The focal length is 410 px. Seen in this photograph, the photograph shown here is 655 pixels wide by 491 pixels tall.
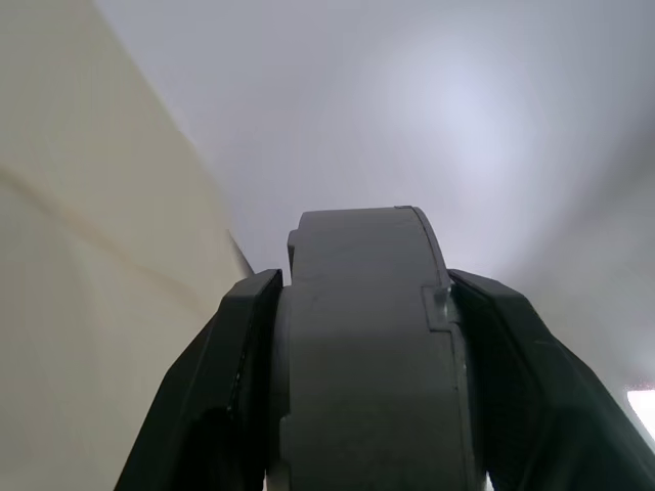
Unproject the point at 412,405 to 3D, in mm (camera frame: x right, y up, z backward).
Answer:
(14, -25, -64)

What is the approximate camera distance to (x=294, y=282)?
3.17 inches

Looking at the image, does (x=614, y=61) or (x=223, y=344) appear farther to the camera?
(x=614, y=61)

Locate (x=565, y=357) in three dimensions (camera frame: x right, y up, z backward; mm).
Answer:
(37, -17, -62)

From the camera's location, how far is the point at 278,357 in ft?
0.25

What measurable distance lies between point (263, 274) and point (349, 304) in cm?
3.0

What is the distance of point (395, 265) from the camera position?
0.272 ft

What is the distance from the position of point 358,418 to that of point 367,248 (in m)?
0.04

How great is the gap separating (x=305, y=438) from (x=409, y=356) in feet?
0.07

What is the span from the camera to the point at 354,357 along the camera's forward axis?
0.07 metres

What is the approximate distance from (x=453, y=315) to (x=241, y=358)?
3.8cm

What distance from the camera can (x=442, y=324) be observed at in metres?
0.07

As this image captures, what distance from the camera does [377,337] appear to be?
7.1 cm

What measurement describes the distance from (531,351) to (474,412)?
1.4 centimetres

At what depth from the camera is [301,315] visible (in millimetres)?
75

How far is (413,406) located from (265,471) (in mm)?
30

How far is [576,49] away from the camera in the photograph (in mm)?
820

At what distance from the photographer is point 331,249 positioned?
3.50 inches

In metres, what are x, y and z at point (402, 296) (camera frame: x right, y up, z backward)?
(0.014, -0.009, -0.076)

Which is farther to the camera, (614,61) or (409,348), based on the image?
(614,61)

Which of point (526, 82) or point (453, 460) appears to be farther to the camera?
point (526, 82)
